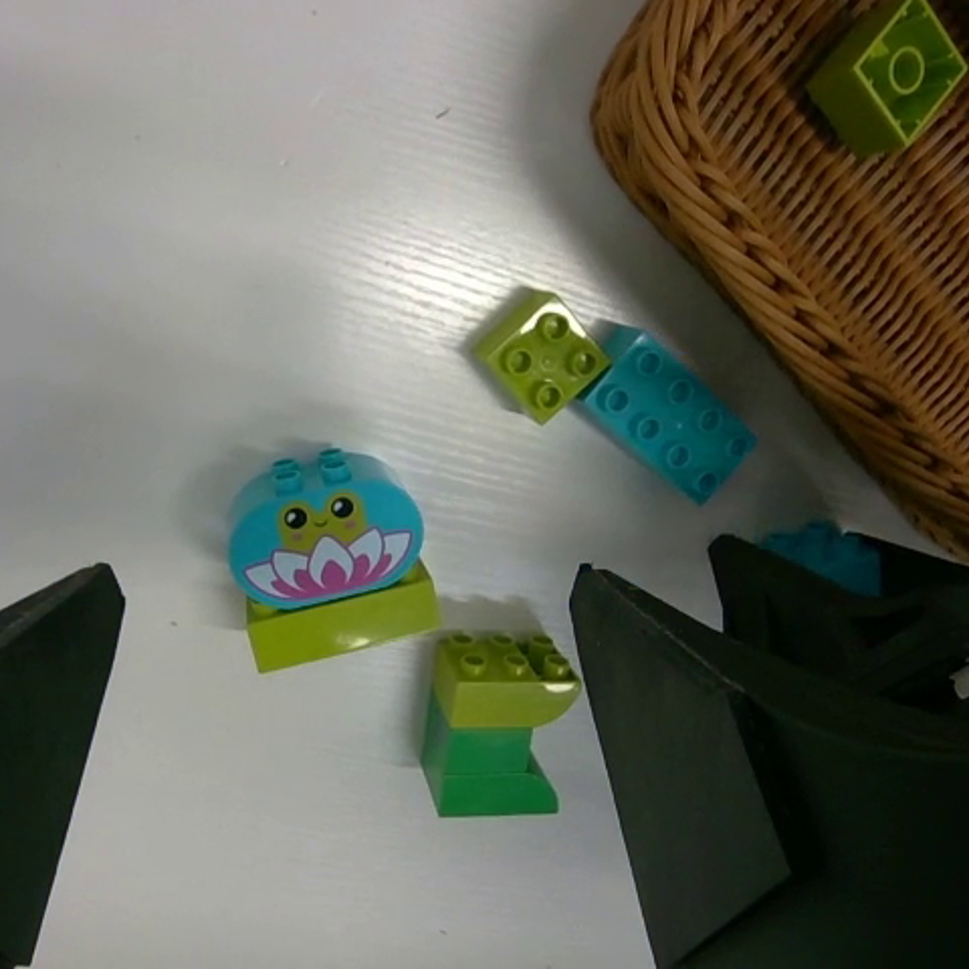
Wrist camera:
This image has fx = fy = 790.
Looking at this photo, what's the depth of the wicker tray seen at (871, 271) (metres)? 0.282
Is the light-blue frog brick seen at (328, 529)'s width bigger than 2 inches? Yes
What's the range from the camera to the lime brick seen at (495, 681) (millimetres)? 280
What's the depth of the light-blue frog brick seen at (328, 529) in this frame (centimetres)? 25.3
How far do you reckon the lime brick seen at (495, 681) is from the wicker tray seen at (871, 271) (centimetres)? 19.9
